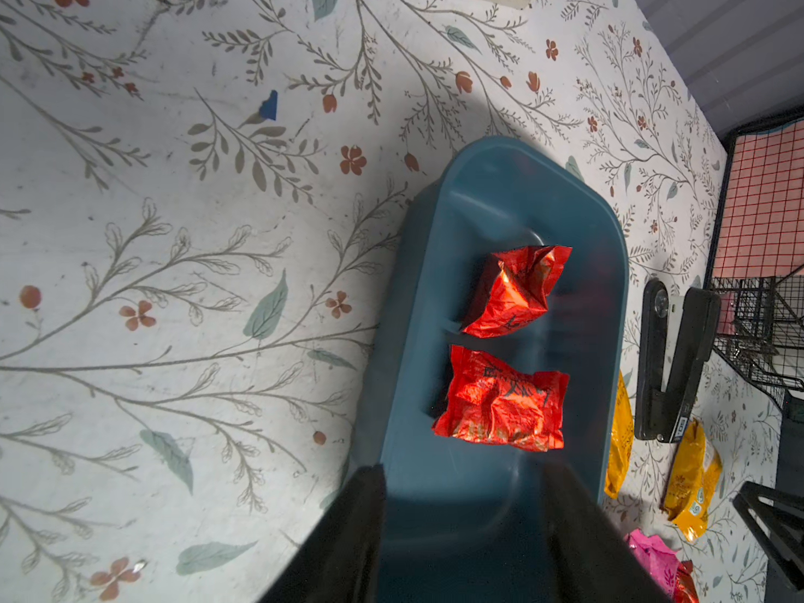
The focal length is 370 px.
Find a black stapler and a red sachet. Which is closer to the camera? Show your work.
Black stapler: pixel (660, 421), depth ≈ 37.1 cm
Red sachet: pixel (503, 403), depth ≈ 23.3 cm
Comparison: 23.3 < 37.1
Closer: red sachet
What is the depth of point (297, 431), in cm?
19.7
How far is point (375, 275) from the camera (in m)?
0.223
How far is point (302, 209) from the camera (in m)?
0.200
